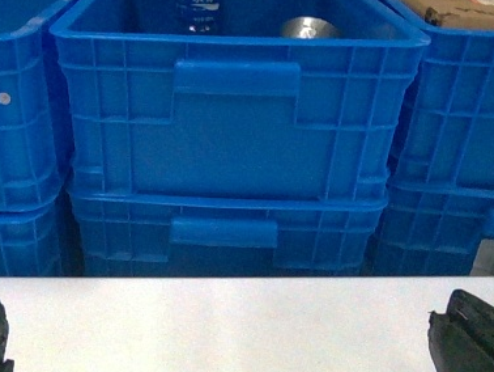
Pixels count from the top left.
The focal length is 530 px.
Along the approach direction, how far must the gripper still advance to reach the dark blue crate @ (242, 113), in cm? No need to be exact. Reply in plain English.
Along where the gripper points, the separation between its tips and the dark blue crate @ (242, 113) is 35 centimeters.
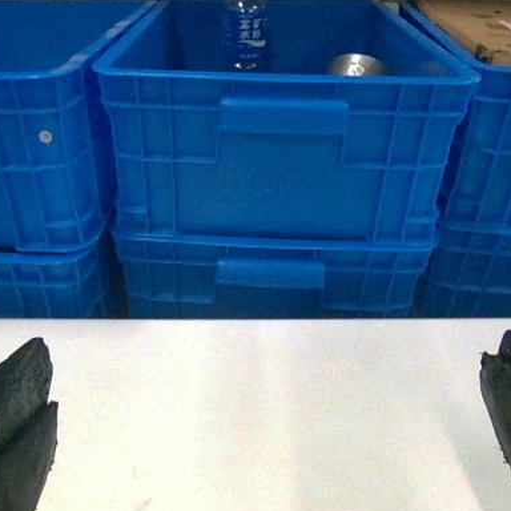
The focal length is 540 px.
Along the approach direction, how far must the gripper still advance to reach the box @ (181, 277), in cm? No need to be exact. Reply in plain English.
Along where the gripper points, the separation between its tips and the box @ (181, 277) is 36 centimeters.
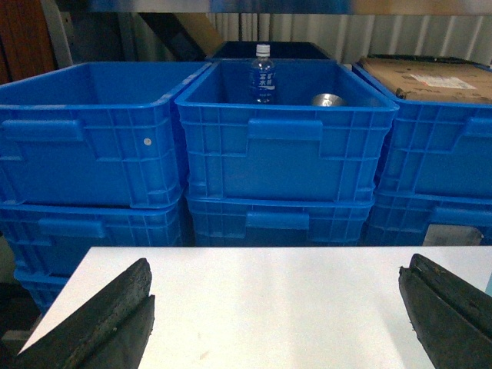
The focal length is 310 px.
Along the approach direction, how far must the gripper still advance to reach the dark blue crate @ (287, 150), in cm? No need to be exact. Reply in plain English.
Along where the gripper points, the separation between its tips and the dark blue crate @ (287, 150) is 35 centimeters.
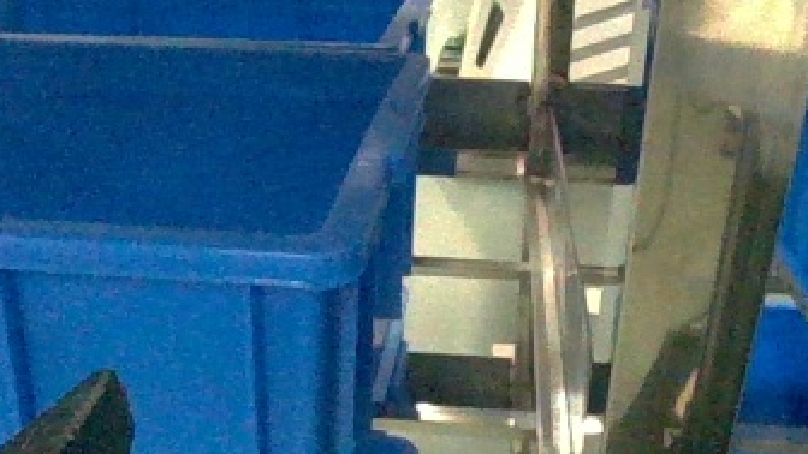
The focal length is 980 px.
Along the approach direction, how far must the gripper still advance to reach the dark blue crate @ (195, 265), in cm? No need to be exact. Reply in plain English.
Along where the gripper points, the separation between its tips and the dark blue crate @ (195, 265) is 21 centimeters.
